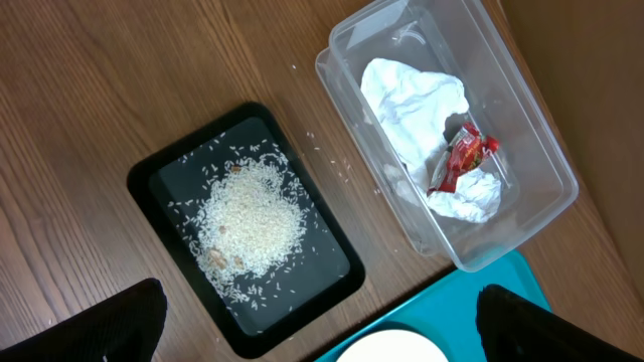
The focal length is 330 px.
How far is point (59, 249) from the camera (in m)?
0.387
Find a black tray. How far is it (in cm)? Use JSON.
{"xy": [166, 177], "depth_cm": 40.8}
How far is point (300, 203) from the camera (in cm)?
43.6
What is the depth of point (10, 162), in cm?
38.1
